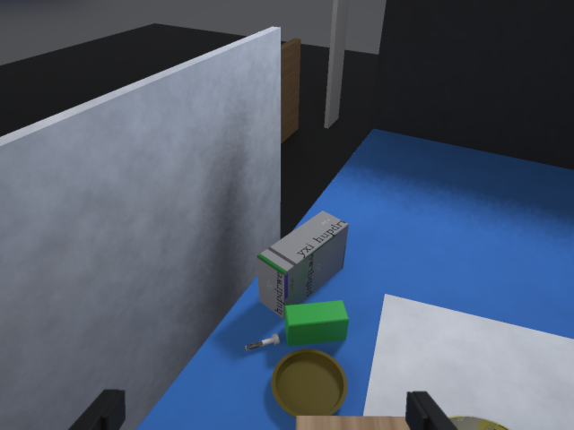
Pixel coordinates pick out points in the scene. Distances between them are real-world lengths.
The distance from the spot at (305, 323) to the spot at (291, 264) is 6.1 centimetres.
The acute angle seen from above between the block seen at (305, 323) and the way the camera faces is 82 deg.
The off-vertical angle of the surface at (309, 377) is 90 deg.
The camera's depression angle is 37 deg.
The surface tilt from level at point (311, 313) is 0 deg.
